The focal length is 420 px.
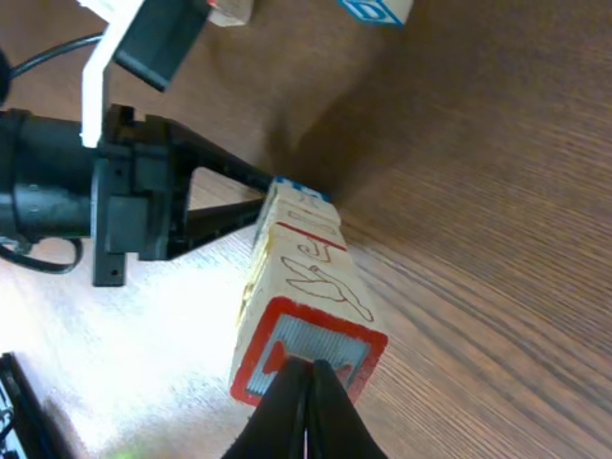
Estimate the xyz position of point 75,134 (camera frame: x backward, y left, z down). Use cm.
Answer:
(-18.6, 10.5, -4.3)

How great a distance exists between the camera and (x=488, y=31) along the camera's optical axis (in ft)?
0.617

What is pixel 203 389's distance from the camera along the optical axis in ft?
0.951

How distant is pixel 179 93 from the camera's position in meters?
0.323

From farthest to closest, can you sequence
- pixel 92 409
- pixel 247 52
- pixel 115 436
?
pixel 92 409 → pixel 115 436 → pixel 247 52

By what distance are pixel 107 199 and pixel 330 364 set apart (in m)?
0.118

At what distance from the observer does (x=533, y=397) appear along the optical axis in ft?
0.559

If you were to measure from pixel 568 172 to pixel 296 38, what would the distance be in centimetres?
17.1

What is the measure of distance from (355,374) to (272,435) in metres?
0.041

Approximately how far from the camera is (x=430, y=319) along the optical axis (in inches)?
7.78

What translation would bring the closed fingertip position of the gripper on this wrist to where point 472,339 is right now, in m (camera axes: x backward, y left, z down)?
(-0.091, -0.076, 0.015)

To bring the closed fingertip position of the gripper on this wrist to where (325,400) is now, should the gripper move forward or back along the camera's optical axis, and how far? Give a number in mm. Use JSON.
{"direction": "back", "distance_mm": 23}

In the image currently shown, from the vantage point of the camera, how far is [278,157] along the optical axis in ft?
0.849

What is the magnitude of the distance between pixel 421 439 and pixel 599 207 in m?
0.130

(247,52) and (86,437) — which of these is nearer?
(247,52)

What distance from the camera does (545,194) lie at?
0.563 ft

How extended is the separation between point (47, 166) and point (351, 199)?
0.145m

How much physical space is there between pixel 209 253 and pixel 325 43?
0.516 ft

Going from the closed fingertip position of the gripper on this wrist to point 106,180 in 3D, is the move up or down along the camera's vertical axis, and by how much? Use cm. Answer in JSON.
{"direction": "up", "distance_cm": 5.4}

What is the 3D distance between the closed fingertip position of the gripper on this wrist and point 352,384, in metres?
0.013

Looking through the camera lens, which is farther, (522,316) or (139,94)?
(139,94)

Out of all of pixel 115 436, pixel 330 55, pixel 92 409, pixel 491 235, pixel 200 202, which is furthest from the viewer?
pixel 92 409

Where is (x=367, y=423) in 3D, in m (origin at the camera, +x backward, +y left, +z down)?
(-0.214, -0.032, 0.101)

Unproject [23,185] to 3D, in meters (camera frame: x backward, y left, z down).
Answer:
(-0.173, 0.119, -0.019)

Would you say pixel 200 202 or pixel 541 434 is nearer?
pixel 541 434

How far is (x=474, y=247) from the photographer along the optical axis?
0.615 feet

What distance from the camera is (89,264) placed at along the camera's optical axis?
0.393m
